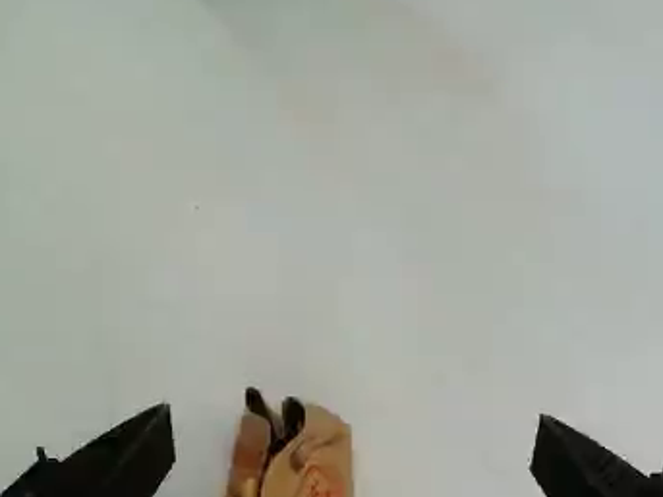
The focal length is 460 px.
The 3D distance between the spot at pixel (x=308, y=91) and the spot at pixel (x=497, y=356) comes to 654 millimetres.
The camera depth at the spot at pixel (x=308, y=91) is 1016 millimetres.
Between the spot at pixel (x=644, y=287) and the spot at pixel (x=515, y=47), the distance is 628 millimetres.
The spot at pixel (x=497, y=356) has a depth from the camera of 819 millimetres.
The spot at pixel (x=627, y=111) lies at roughly 1112 millimetres from the camera.
Checking the spot at pixel (x=242, y=362) against the spot at pixel (x=644, y=287), the farther from the camera turns out to be the spot at pixel (x=644, y=287).
